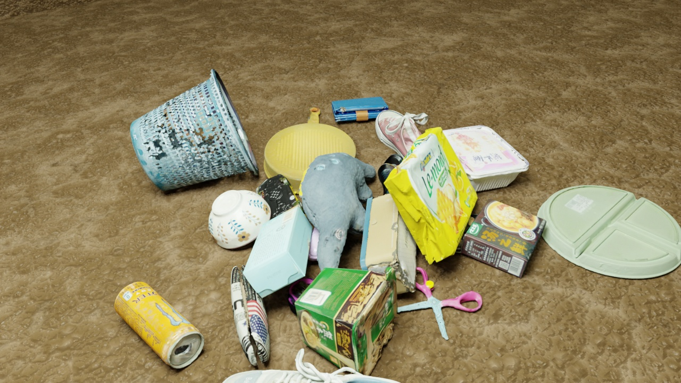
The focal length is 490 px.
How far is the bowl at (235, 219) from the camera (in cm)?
85.5
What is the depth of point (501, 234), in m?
0.787
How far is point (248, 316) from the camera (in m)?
0.666
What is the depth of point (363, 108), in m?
1.191
